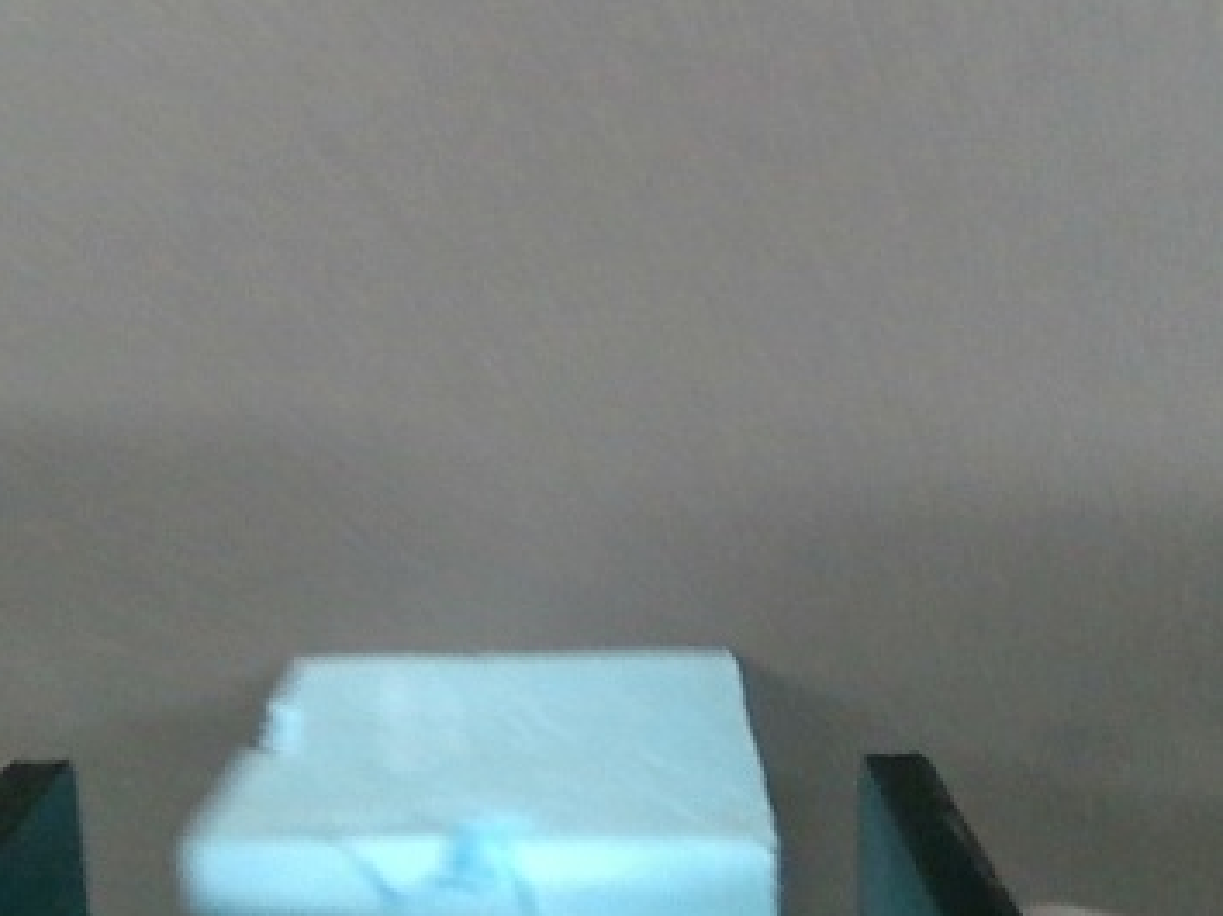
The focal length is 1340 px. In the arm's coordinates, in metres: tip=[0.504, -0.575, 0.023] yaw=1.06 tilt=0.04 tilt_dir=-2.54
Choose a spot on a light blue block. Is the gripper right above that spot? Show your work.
Light blue block: pixel (485, 879)
Spot straight below the gripper: (476, 846)
Gap right in the image: about 0.003 m
Gap up in the image: about 0.007 m, after correcting for the viewing angle (in raw pixels, the point is below the landing spot)
Image right, in the arm's axes = (cos(yaw), sin(yaw)) = (cos(1.06), sin(1.06)) = (0.489, 0.872)
Image up, in the arm's axes = (-sin(yaw), cos(yaw)) = (-0.872, 0.489)
Move = gap right * image right + gap up * image up = 0.003 * (0.489, 0.872) + 0.007 * (-0.872, 0.489) = (-0.005, 0.006) m
New position = tip + move = (0.504, -0.575) + (-0.005, 0.006) = (0.499, -0.569) m
Length of the move = sqrt((-0.005)^2 + 0.006^2) = 0.008 m
Lined up (within 0.02 m)? 0.008 < 0.02, so yes
